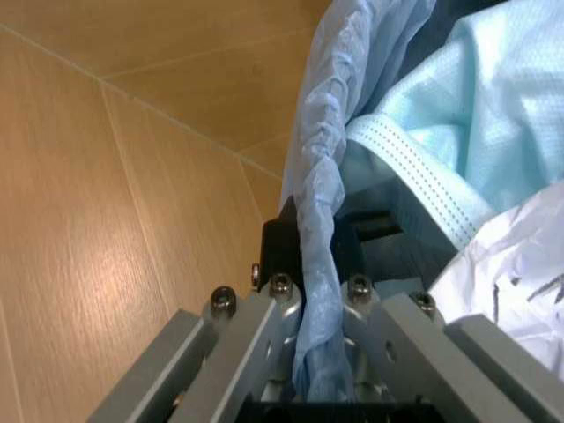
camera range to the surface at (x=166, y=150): 39.3cm
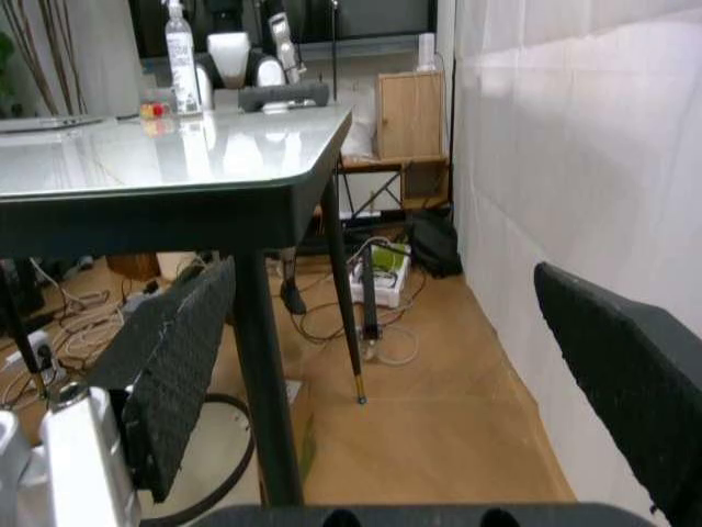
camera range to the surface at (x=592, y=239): 80.2cm
